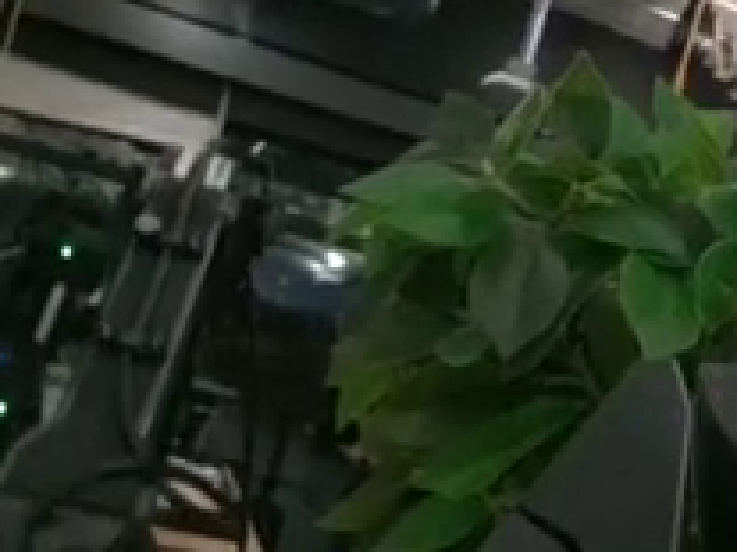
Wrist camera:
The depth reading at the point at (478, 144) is 0.37m.
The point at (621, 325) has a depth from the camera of 0.31m.
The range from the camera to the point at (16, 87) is 4.88m.
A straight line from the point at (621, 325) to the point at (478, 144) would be 0.09m long.
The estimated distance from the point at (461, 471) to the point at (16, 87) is 4.83m.
